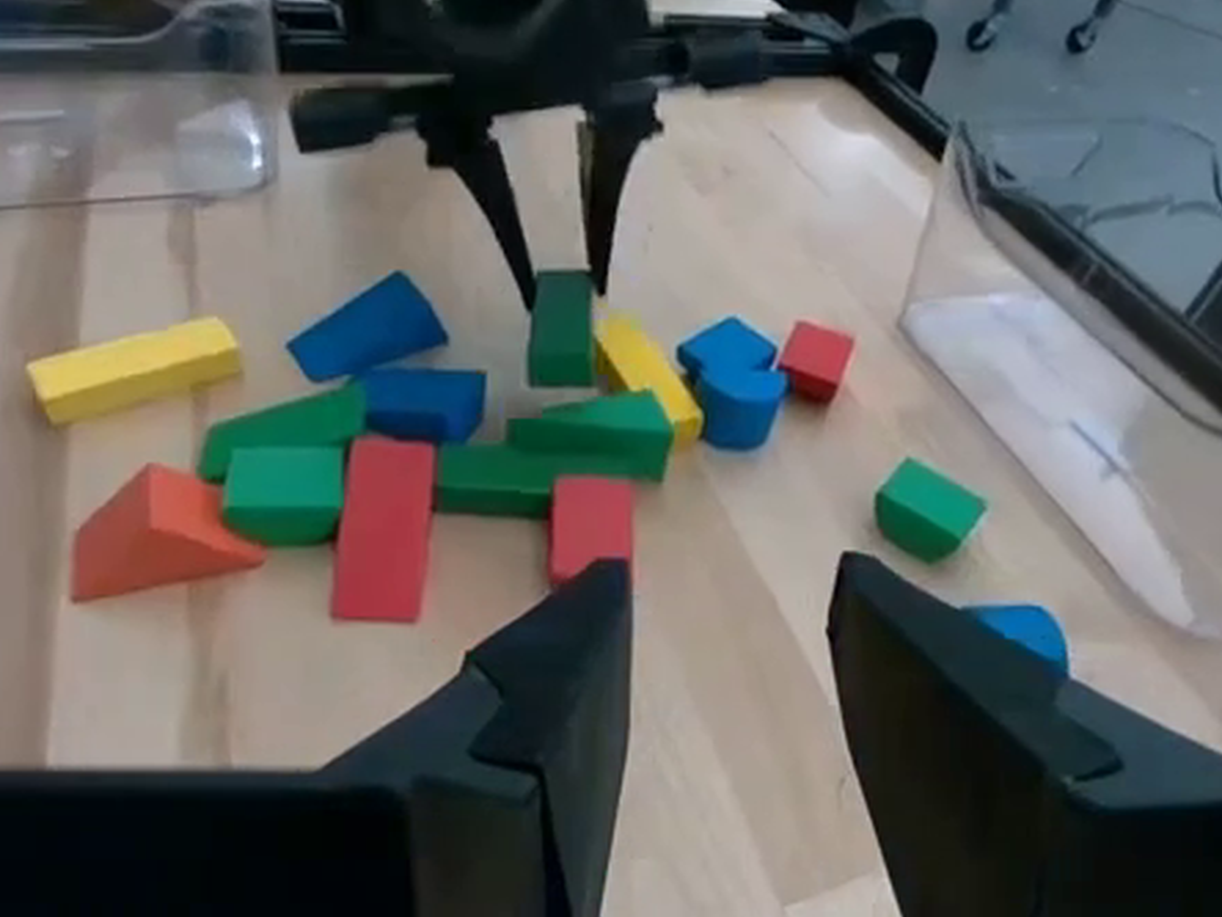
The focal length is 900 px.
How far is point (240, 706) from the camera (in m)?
0.272
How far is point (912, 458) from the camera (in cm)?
40.9
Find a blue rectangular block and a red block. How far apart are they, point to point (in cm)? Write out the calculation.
Blue rectangular block: pixel (381, 329), depth ≈ 39.3 cm
Red block: pixel (386, 516), depth ≈ 31.4 cm
Difference across the image ≈ 7.9 cm
Depth difference = 39.3 − 31.4 = 7.9 cm
Distance = √(difference across the image² + depth difference²) = √(7.9² + 7.9²) = 11.2 cm
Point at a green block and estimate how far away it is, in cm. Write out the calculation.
Pixel: (317, 419)
Edge pixels: (202, 455), (363, 409)
Size in pixels = √((363 − 202)² + (455 − 409)²) = 167 px
Physical size ≈ 6.2 cm
Distance = focal length × physical size / size in pixels = 900 × 6.2 / 167 = 33.4 cm
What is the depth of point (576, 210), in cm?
51.6
